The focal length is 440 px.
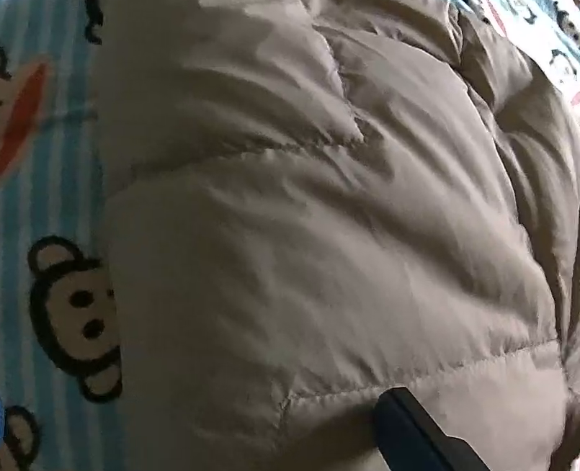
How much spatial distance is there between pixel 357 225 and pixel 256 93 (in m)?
0.049

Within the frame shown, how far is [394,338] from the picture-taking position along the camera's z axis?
0.125 meters

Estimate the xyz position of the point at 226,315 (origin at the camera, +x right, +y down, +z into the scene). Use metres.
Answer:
(-0.017, 0.021, 0.116)

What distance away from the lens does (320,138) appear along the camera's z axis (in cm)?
13.2

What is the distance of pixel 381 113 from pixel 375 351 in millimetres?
75

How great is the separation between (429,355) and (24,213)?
0.637 ft

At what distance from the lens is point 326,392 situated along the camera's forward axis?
11.5 cm

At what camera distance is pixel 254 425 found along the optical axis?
0.362 feet

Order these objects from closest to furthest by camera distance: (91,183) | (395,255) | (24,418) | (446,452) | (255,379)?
(446,452), (255,379), (395,255), (24,418), (91,183)

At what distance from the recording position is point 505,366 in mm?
144

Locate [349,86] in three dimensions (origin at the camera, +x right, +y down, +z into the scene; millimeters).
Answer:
(21, -49, 141)

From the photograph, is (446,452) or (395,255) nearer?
(446,452)

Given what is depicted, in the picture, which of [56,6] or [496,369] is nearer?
[496,369]

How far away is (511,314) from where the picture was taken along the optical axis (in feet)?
0.495

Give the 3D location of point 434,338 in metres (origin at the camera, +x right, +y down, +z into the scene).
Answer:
(0.046, 0.031, 0.131)

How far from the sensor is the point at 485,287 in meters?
0.146

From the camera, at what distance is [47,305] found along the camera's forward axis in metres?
0.191

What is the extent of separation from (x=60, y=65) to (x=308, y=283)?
0.644 feet

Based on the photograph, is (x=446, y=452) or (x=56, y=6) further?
(x=56, y=6)

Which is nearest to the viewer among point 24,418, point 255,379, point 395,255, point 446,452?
point 446,452

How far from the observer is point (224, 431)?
111 mm

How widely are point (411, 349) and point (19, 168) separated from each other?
0.201 metres

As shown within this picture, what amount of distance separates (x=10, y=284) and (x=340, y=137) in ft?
0.555
